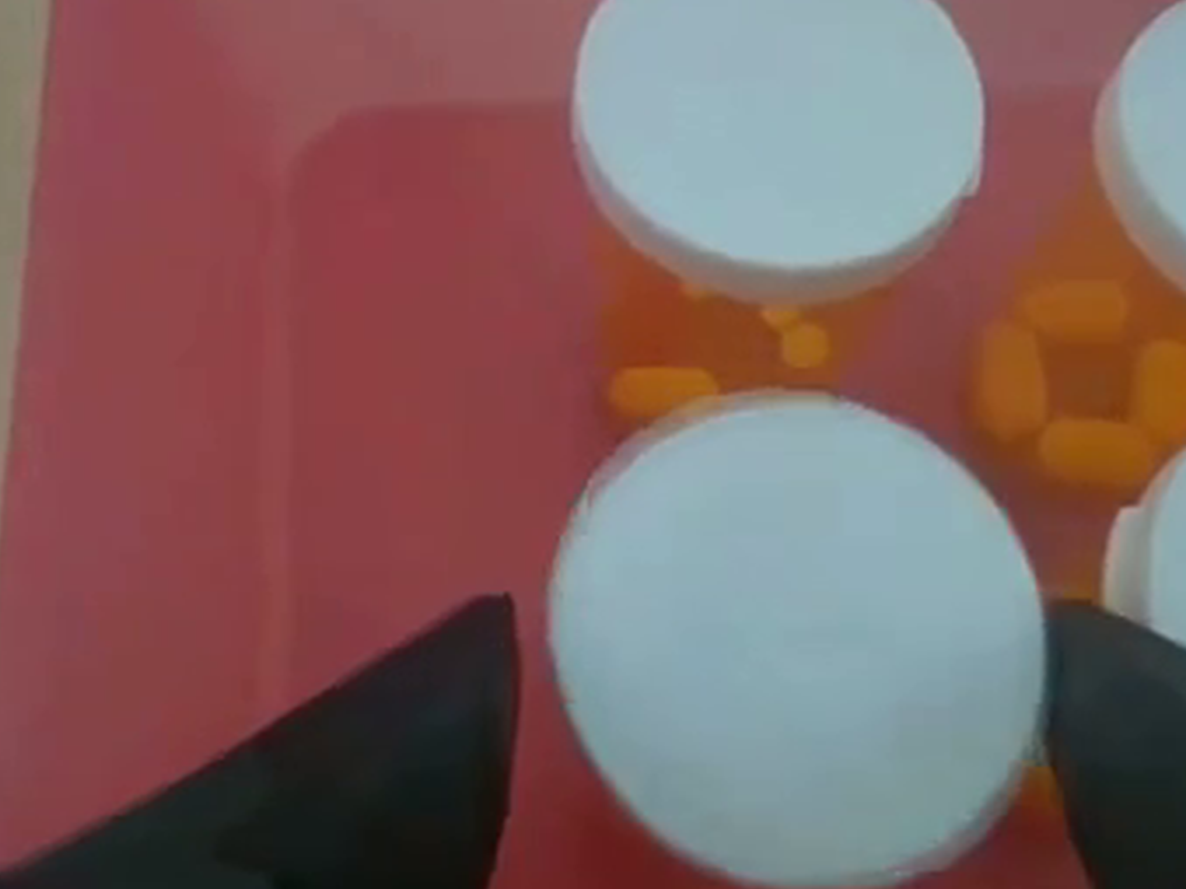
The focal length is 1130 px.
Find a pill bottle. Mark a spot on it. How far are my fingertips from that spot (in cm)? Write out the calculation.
Where the fingertips would meet: at (773, 680), depth ≈ 10.9 cm
Pill bottle: at (778, 96), depth ≈ 12.2 cm
Ahead = object depth - fingertip depth = 12.2 - 10.9 = 1.3 cm
Right of the fingertips ≈ 0.2 cm
Down from the fingertips ≈ -6.1 cm
Total distance = sqrt(ahead^2 + right^2 + down^2) = sqrt(1.3^2 + 0.2^2 + (-6.1)^2) = 6.2 cm
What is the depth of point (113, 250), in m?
0.128
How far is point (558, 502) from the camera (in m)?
0.171
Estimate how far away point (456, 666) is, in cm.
9.2
